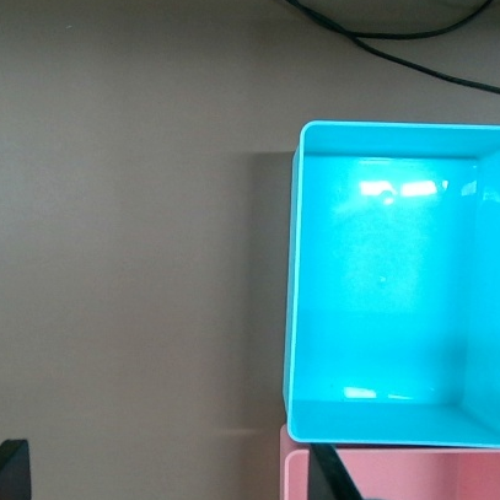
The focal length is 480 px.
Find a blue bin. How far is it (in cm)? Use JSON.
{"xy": [418, 216], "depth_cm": 56.6}
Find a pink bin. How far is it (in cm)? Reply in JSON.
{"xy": [460, 490], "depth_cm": 58.2}
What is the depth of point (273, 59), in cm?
55.4
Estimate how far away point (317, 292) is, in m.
0.57
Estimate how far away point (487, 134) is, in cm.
47.3
